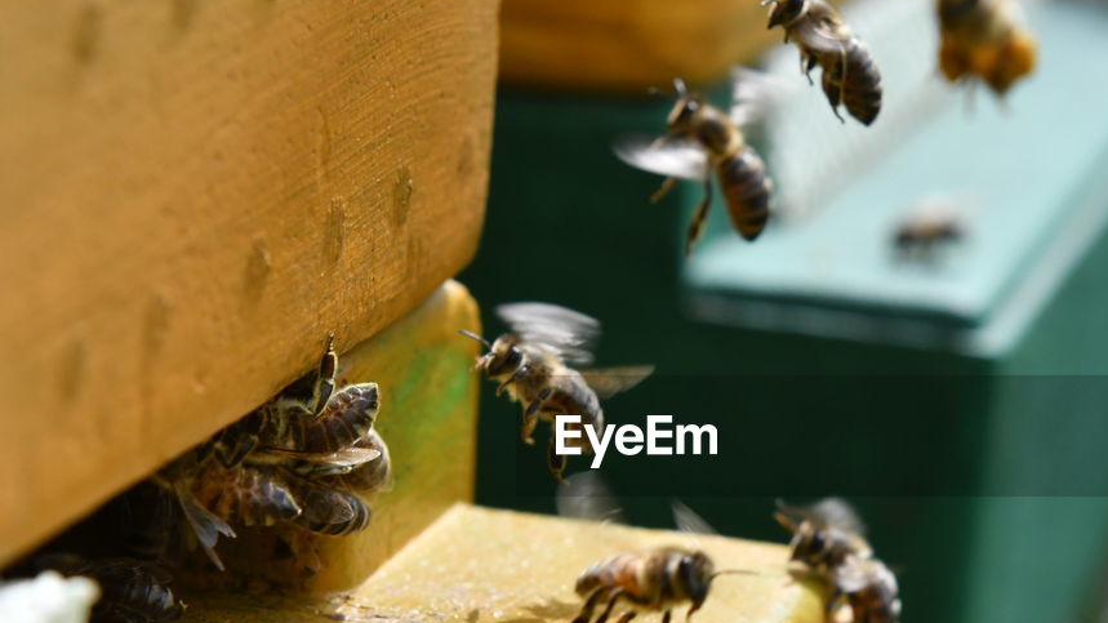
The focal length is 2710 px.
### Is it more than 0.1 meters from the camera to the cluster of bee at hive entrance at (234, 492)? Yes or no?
yes

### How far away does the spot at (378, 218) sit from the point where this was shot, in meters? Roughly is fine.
0.26 meters

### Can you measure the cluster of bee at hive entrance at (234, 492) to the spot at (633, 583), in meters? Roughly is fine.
0.04 meters

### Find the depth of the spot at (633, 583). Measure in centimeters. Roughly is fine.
26 centimeters

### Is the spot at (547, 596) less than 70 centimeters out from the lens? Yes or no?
yes

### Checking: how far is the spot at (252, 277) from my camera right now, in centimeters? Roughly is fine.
24 centimeters

